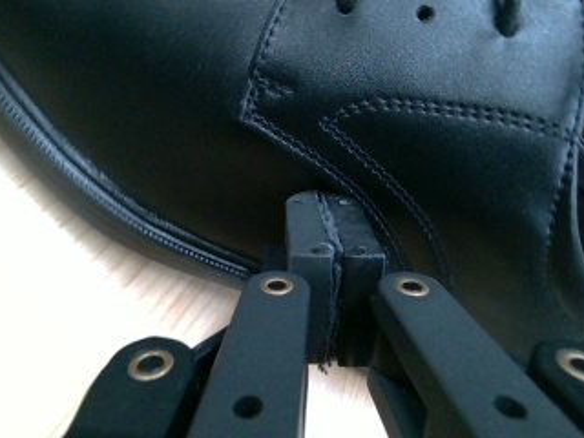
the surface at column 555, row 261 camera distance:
9.6cm.
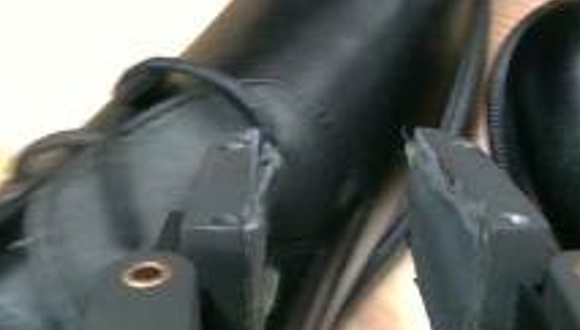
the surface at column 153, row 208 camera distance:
10.9cm.
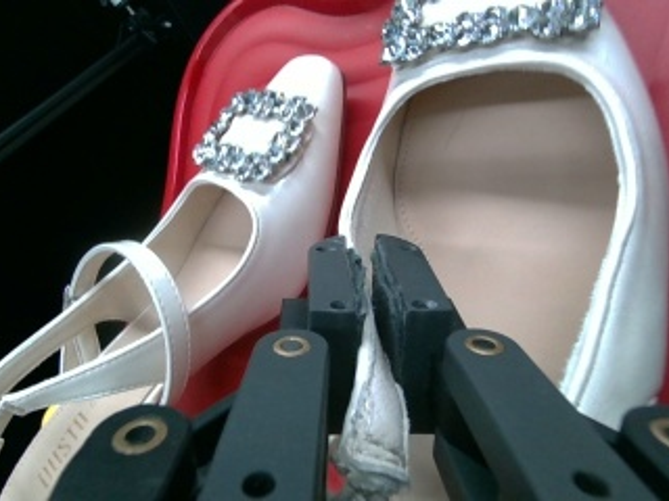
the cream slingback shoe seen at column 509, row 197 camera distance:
13.7cm.
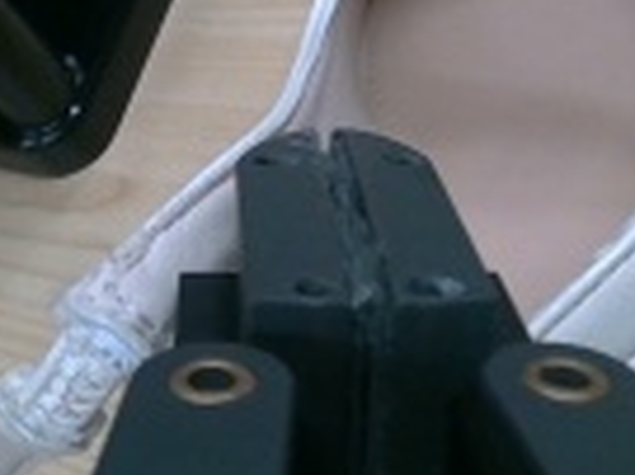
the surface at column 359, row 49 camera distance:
18.7cm.
